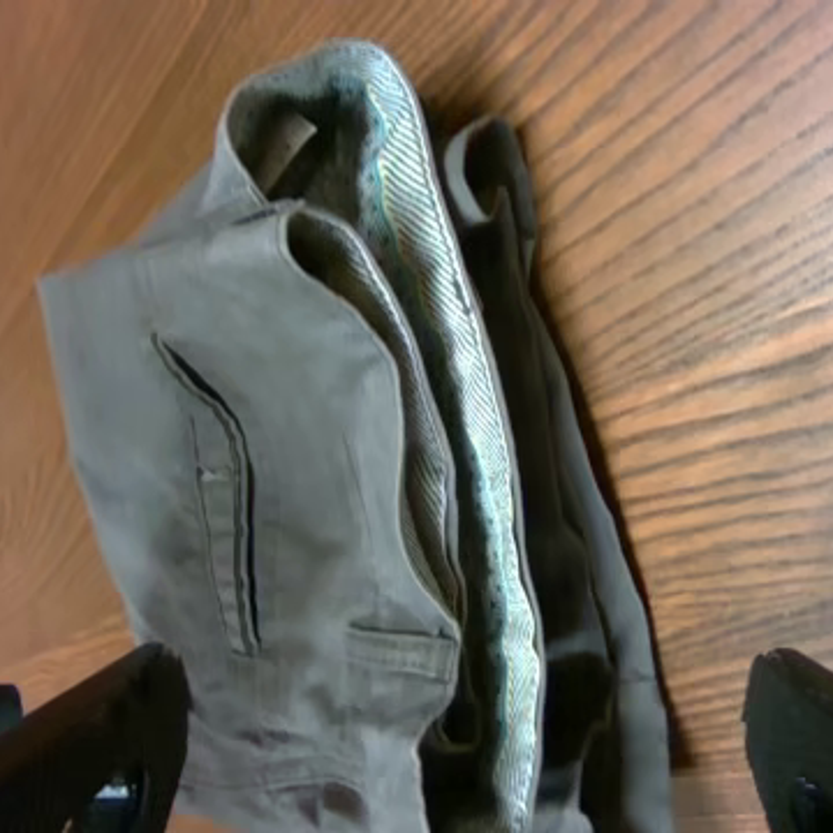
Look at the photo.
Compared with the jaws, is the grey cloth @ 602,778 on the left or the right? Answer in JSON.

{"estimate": "right"}

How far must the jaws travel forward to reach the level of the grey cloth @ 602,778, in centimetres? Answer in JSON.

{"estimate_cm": 9.4}

